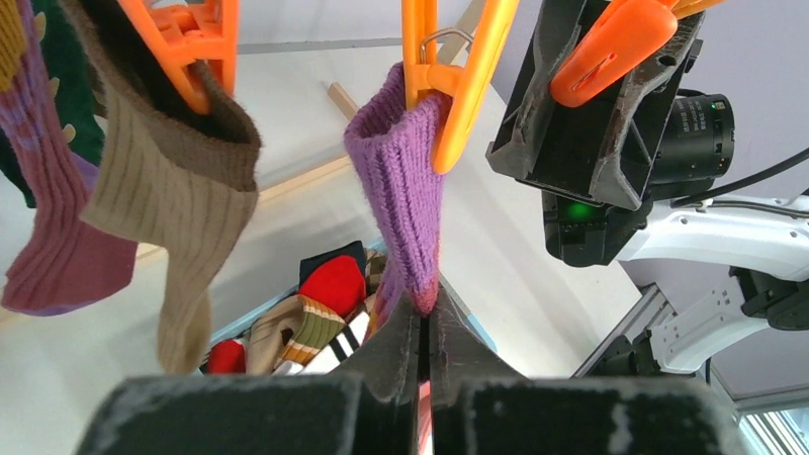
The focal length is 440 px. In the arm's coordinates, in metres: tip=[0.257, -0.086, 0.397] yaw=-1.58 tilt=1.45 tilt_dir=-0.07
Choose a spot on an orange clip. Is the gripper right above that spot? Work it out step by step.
Orange clip: pixel (459, 81)
Spot straight below the gripper: (249, 437)
Gap right in the image ≈ -0.027 m (measured parallel to the ground, though from here the point appears right of the landing spot)
Gap up in the image ≈ 0.019 m
Image right, in the arm's axes = (cos(yaw), sin(yaw)) = (cos(-1.58), sin(-1.58)) = (-0.009, -1.000)
Image up, in the arm's axes = (-sin(yaw), cos(yaw)) = (1.000, -0.009)
Move = gap right × image right + gap up × image up = -0.027 × (-0.009, -1.000) + 0.019 × (1.000, -0.009) = (0.019, 0.027) m
Goal = tip + move = (0.257, -0.086) + (0.019, 0.027) = (0.276, -0.059) m
Distance to move = √(0.019² + 0.027²) = 0.033 m
Lined up (within 0.02 m)? 0.033 ≥ 0.02, so no
